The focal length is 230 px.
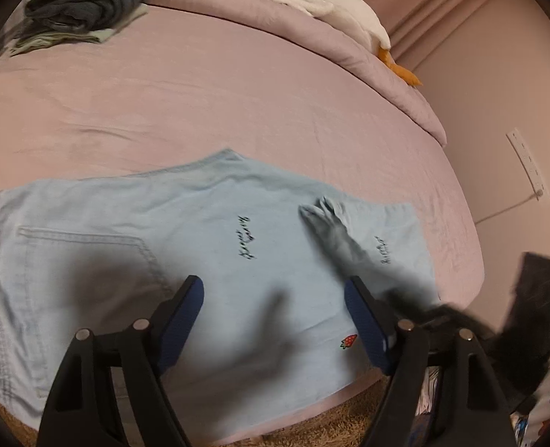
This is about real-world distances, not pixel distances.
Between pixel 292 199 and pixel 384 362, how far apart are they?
171 mm

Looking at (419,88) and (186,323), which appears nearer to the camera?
(186,323)

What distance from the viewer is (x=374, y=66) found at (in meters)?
0.522

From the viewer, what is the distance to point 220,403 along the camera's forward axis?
0.374 feet

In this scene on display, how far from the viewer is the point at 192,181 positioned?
0.165 m

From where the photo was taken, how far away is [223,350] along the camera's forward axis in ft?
0.433

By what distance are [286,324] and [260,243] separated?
68 mm

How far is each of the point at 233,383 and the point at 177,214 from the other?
4.96 inches

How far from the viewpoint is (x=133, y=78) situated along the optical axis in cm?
18.2

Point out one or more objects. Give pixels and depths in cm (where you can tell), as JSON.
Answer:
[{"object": "pink bed sheet", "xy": [239, 98], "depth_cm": 24.5}, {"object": "white plush goose", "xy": [335, 6]}]

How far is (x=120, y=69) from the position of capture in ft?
0.583

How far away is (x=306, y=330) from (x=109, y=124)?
0.255 metres

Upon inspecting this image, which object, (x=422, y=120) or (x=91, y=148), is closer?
(x=91, y=148)

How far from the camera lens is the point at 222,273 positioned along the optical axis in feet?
0.505

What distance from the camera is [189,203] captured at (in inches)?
6.23

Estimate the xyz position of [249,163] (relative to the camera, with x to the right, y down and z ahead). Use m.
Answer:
(-0.024, -0.055, 0.202)

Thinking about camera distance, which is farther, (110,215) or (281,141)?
(281,141)

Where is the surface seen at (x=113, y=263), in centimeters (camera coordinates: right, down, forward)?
(-10.4, 2.6, 11.6)
